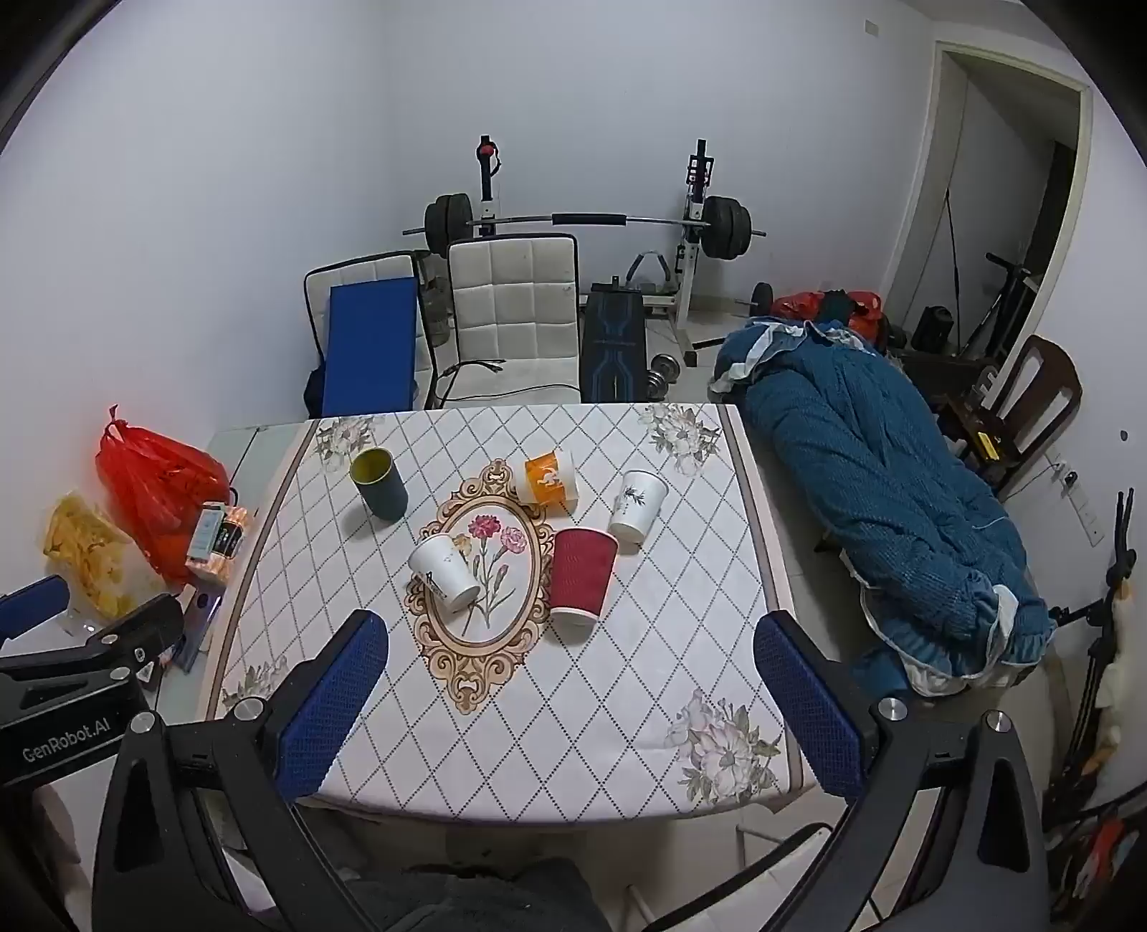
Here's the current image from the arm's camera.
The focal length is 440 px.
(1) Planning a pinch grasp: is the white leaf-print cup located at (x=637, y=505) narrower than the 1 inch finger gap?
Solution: no
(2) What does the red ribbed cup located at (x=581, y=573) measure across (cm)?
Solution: roughly 7.4 centimetres
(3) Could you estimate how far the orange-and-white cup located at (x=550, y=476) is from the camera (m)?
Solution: roughly 0.656 metres
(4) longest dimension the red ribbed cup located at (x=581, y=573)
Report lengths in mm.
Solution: roughly 121 millimetres
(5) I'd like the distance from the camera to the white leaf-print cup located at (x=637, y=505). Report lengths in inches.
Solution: roughly 24.8 inches
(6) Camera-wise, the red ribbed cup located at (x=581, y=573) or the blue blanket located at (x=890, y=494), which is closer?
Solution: the red ribbed cup
